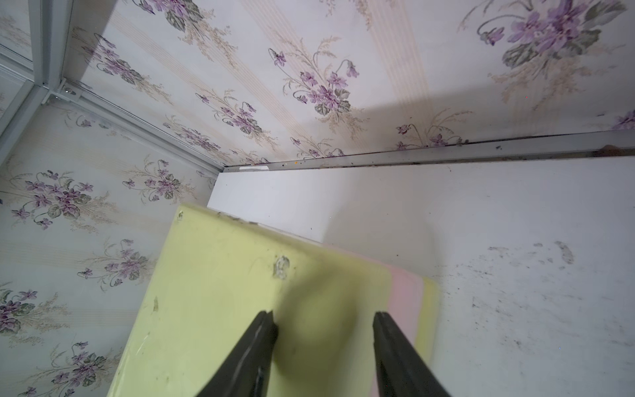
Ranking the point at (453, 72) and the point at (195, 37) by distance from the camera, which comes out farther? point at (195, 37)
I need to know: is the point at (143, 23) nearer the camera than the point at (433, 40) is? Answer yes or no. no
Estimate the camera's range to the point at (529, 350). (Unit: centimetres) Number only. 20.4
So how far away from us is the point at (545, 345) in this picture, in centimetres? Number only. 20.0
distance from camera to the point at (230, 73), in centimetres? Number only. 33.3
